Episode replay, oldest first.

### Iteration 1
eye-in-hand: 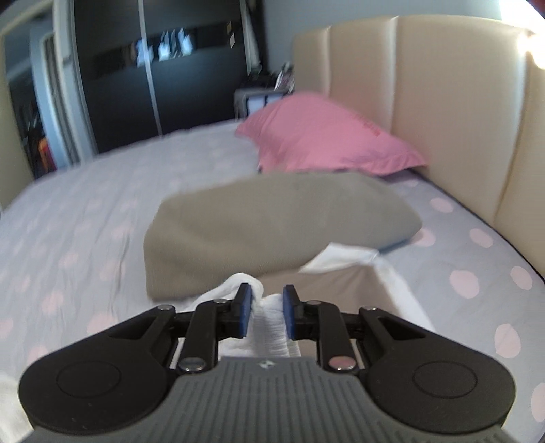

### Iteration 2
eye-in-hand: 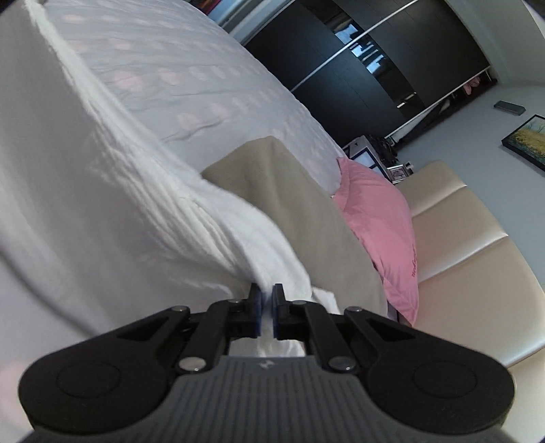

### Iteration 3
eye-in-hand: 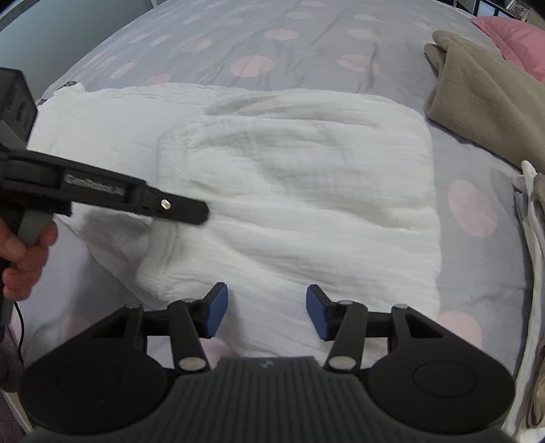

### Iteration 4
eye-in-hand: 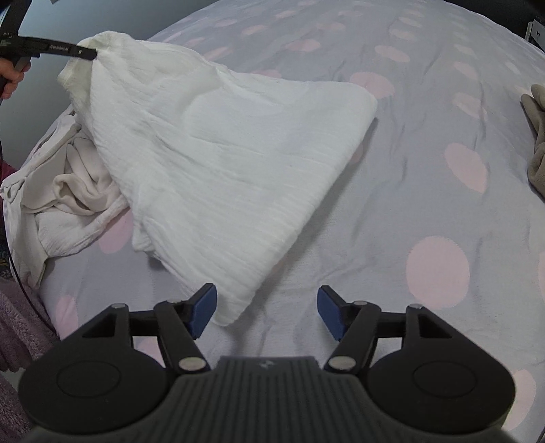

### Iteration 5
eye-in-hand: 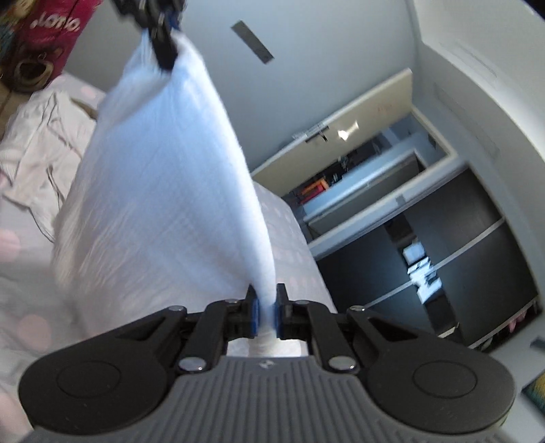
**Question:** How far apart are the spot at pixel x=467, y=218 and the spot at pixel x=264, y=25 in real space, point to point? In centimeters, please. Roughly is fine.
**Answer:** 239 cm

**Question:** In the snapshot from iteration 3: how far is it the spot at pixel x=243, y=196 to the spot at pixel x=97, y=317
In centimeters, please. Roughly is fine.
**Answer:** 19 cm

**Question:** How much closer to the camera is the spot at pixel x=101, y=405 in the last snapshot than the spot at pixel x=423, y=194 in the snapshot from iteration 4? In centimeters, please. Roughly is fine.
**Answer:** 19 cm

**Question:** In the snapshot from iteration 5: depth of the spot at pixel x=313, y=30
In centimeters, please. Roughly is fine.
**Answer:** 143 cm

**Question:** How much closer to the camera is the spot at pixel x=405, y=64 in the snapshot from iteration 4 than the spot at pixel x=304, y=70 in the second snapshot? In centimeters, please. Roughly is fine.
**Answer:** 164 cm

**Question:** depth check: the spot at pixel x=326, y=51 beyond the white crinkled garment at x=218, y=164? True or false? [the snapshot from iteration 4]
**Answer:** True

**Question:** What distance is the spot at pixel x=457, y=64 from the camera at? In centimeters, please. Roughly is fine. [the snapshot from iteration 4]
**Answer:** 33 cm

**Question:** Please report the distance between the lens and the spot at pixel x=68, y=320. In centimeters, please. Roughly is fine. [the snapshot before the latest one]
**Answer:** 23 cm

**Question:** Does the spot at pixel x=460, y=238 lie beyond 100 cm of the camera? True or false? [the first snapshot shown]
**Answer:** False

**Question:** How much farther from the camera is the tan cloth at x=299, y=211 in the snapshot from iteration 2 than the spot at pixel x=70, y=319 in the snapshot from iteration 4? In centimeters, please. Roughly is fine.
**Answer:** 24 cm

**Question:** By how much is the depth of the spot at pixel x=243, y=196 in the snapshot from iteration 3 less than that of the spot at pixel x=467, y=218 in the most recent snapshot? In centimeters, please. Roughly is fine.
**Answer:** 176 cm

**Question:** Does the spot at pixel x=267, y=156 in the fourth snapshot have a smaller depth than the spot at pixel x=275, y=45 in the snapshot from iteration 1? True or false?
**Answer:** True

